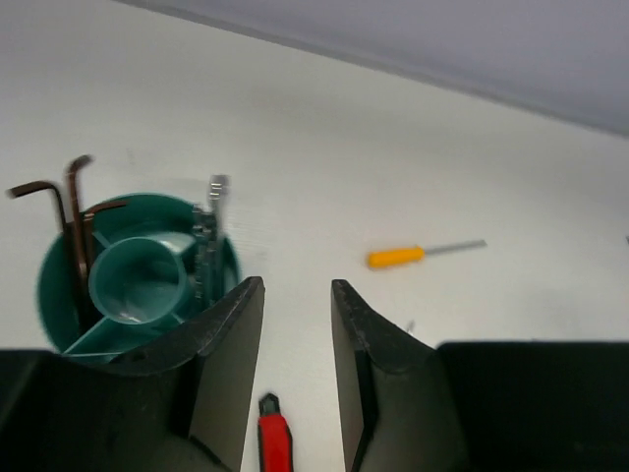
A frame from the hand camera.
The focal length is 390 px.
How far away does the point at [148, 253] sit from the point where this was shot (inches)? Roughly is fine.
12 inches.
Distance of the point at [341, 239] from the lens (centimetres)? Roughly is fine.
43 centimetres.
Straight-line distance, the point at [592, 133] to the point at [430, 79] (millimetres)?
265 millimetres.
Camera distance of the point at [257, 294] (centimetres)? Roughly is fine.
14 centimetres.
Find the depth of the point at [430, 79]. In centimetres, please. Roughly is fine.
52 centimetres.
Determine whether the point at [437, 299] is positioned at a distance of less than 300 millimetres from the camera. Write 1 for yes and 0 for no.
0
